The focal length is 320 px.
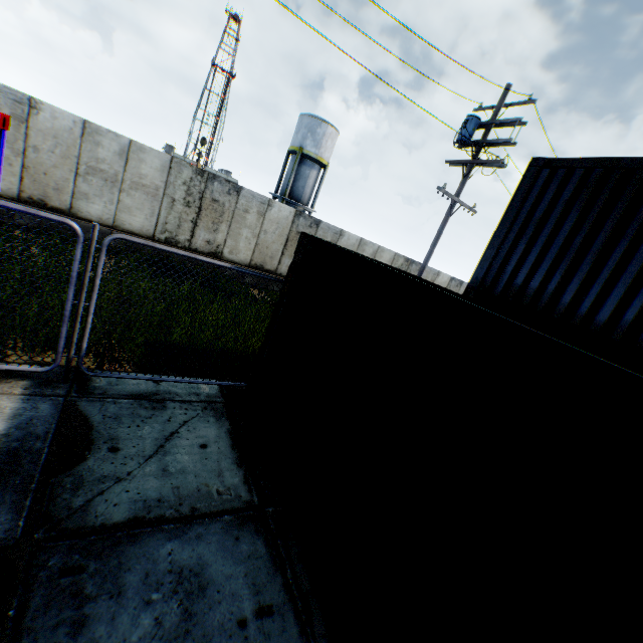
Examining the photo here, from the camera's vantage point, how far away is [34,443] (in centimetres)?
339

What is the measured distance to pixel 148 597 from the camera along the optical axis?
2.54m

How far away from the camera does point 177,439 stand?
4.18m

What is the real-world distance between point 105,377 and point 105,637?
10.3 ft

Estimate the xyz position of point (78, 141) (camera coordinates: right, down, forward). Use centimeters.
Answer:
(-735, -546, 973)

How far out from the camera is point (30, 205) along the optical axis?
982 cm

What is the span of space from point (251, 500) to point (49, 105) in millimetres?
12063

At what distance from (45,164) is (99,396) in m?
9.35

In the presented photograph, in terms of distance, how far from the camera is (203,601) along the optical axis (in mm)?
2654

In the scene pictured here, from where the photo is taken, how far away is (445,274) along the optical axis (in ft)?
63.4

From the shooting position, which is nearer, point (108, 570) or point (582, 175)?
point (108, 570)

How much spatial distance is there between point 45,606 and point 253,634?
1522 mm

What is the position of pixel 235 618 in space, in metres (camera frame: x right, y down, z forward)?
(-0.70, 2.43, 2.63)

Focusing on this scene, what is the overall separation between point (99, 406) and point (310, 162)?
31.2 meters

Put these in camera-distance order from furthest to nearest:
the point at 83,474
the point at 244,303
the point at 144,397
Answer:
the point at 244,303 → the point at 144,397 → the point at 83,474

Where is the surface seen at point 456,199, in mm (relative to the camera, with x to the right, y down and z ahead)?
(4840, -4372, 11516)

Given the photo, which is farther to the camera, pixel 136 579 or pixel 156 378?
pixel 156 378

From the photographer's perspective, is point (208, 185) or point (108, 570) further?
point (208, 185)

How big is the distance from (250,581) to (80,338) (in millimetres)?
4623

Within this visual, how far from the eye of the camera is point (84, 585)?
247 cm

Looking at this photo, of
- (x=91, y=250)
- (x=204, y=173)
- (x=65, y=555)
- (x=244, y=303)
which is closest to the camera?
(x=65, y=555)

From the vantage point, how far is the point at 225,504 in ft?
11.7

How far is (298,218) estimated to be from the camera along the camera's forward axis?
1381 centimetres
